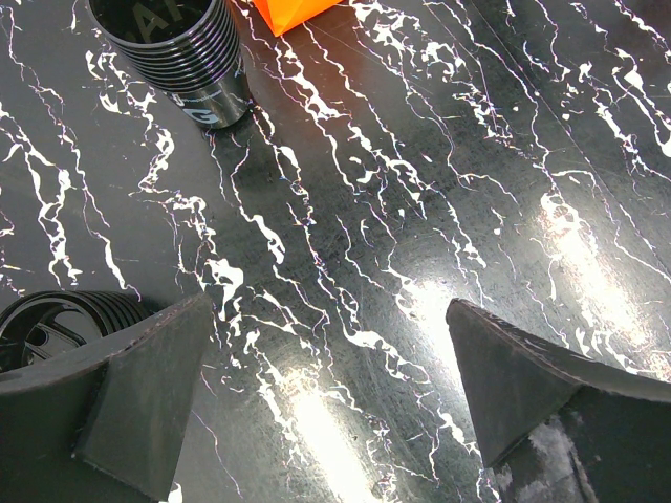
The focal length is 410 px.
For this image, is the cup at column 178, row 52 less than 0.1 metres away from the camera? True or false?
False.
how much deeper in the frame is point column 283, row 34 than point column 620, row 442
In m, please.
Point column 283, row 34 is 0.359 metres farther back.
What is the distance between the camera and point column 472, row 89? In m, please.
About 0.405 metres.
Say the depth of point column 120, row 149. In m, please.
0.406 metres from the camera.
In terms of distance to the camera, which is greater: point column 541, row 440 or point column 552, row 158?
I think point column 552, row 158.
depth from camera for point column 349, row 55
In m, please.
It's 0.415 metres away.
